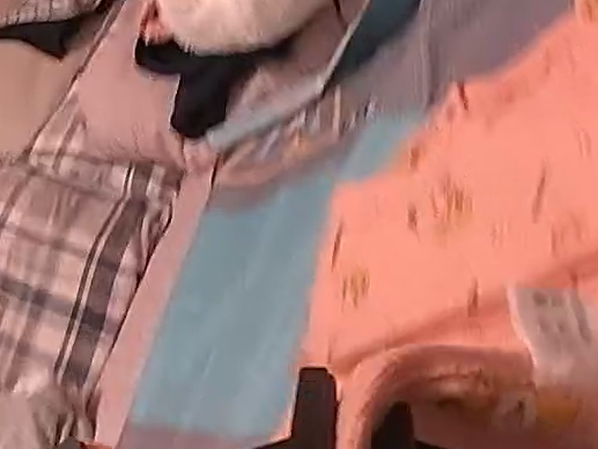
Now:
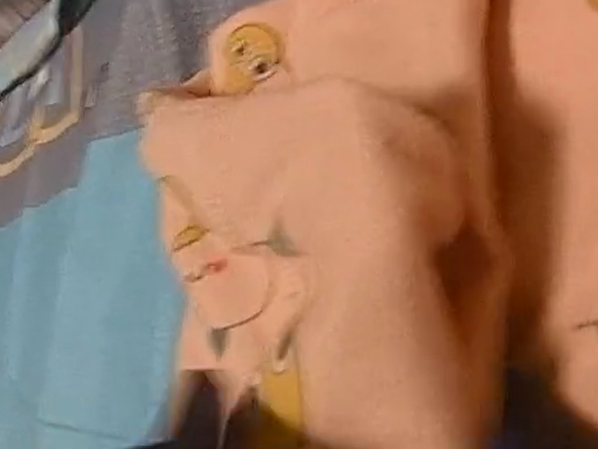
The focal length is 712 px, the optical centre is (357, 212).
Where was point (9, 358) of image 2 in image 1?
[248, 271]
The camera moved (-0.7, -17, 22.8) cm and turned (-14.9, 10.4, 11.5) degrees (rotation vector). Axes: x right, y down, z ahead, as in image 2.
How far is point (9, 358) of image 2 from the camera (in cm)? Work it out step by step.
Match in image 1: (248, 271)
Lens distortion: too large to triangulate
Depth ≈ 39.3 cm
